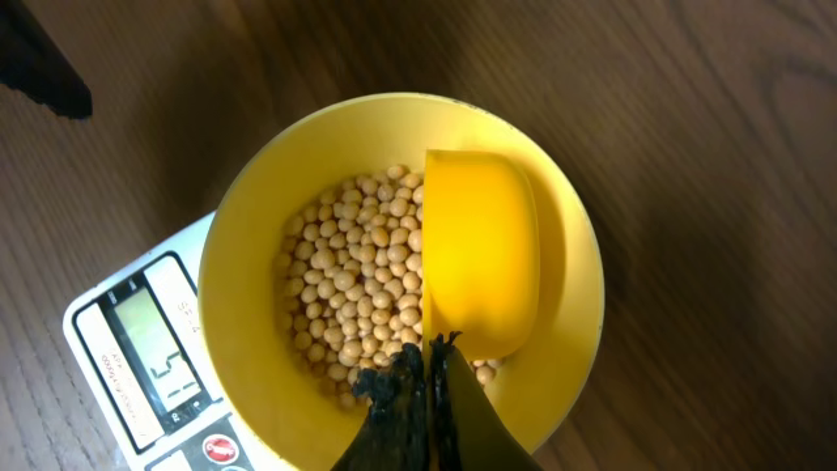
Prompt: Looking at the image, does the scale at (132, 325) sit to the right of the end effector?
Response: no

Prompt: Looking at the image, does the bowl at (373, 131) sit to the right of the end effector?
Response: no

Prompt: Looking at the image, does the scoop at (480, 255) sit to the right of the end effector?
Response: yes

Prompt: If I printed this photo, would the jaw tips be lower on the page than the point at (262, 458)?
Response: no

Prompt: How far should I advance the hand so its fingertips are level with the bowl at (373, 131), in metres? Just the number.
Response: 0.074

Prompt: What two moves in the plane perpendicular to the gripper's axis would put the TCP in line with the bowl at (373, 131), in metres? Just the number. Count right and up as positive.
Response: -0.014, 0.043

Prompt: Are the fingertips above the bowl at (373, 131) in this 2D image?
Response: no

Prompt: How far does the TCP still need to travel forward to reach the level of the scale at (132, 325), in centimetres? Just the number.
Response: 7.6

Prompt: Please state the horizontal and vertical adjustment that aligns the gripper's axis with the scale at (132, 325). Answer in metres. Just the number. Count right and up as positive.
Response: -0.122, -0.040

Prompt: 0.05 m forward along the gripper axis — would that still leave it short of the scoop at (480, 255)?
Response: no

